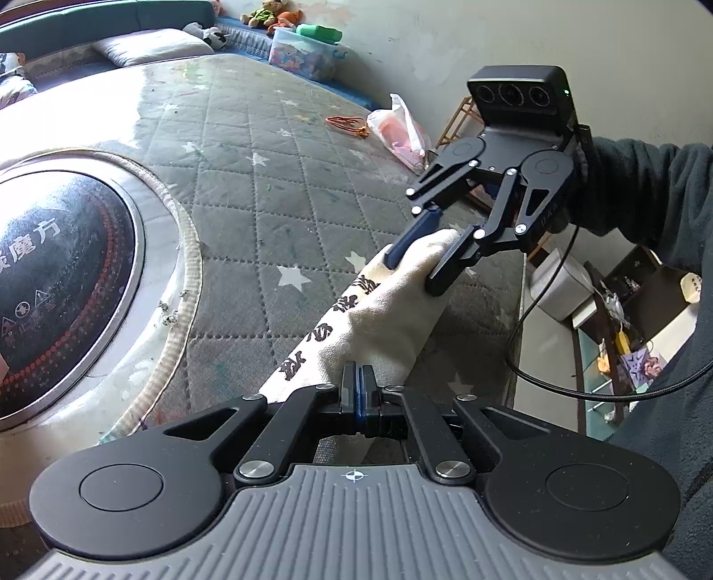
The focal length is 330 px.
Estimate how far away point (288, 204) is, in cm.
28.4
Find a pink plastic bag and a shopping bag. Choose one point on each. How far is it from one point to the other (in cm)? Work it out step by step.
Pink plastic bag: at (401, 130), depth ≈ 45.4 cm
Shopping bag: at (379, 312), depth ≈ 19.5 cm
Offset in the image plane ≈ 26.2 cm
Depth offset = 45.4 - 19.5 = 25.9 cm
Straight-line distance = sqrt(offset in the image plane^2 + depth offset^2) = sqrt(26.2^2 + 25.9^2) = 36.8 cm
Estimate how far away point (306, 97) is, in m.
0.506
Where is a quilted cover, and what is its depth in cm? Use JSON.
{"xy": [312, 201], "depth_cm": 30.1}
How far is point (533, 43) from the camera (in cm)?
130.6
